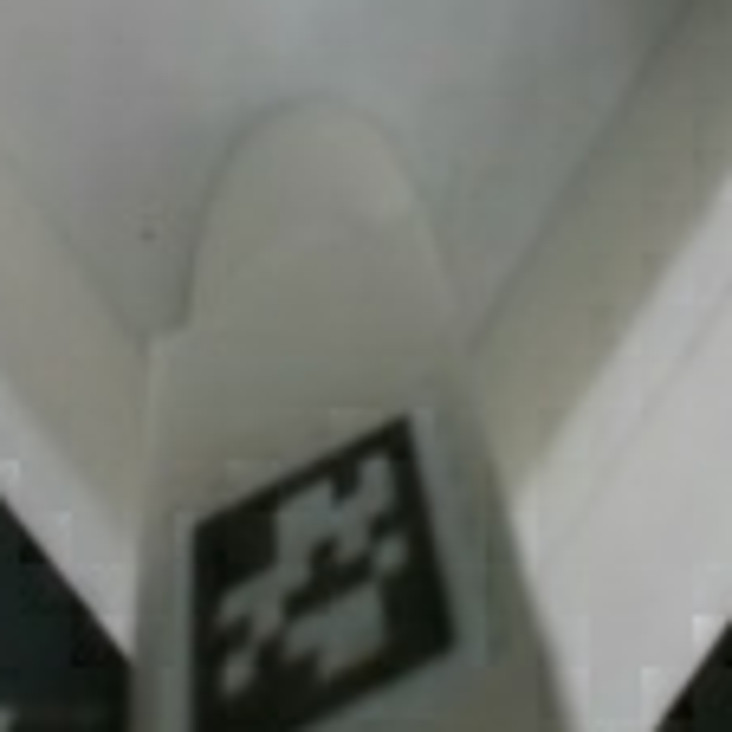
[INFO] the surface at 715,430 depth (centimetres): 12.0
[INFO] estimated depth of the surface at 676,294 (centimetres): 11.6
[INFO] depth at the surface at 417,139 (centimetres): 13.6
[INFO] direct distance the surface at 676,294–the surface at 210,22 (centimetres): 6.0
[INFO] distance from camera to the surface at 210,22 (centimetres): 12.9
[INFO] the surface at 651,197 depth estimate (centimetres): 12.3
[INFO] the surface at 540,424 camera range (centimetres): 12.3
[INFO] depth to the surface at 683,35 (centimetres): 13.2
